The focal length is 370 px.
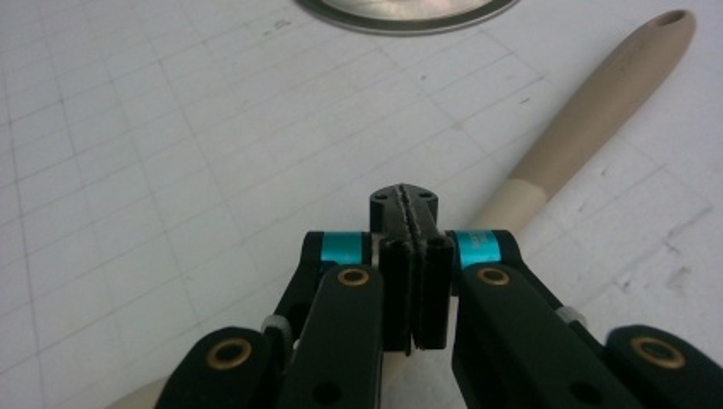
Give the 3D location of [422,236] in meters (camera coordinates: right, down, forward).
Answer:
(0.012, 0.006, 0.074)

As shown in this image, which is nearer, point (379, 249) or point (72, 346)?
point (379, 249)

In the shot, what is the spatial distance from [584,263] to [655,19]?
0.12 metres

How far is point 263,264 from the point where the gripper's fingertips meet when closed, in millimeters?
48

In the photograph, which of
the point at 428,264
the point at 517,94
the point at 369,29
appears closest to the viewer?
the point at 428,264

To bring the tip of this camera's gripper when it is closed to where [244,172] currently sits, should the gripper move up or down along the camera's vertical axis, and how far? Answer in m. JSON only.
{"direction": "up", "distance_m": 0.019}

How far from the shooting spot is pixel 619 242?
4.86 inches

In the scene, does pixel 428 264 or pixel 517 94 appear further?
pixel 517 94

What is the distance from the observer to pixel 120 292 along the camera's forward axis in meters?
0.13

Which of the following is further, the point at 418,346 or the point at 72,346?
the point at 72,346

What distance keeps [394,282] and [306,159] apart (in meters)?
0.09

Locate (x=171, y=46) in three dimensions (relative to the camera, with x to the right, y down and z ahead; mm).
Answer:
(-99, -82, 192)

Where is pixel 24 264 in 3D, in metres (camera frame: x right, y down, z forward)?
(-0.123, 0.022, 0.135)

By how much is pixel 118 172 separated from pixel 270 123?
0.215ft

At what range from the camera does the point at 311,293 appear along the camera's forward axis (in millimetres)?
70

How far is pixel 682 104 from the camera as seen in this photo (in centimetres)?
15.1

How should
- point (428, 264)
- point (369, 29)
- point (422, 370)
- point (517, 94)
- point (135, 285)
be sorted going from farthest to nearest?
point (369, 29) > point (517, 94) > point (135, 285) > point (422, 370) > point (428, 264)

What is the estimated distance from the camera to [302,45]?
18.5 cm

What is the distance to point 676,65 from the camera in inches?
5.92

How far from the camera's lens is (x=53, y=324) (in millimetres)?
123

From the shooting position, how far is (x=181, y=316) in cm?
12.1

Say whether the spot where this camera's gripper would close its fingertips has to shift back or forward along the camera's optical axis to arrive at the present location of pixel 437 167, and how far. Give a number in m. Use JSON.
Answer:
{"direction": "forward", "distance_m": 0.031}

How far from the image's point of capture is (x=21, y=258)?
5.36 inches

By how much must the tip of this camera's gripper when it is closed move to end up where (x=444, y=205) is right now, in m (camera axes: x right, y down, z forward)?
(0.021, -0.006, 0.022)

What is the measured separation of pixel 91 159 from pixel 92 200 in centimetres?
2.2

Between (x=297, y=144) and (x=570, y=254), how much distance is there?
0.358 ft
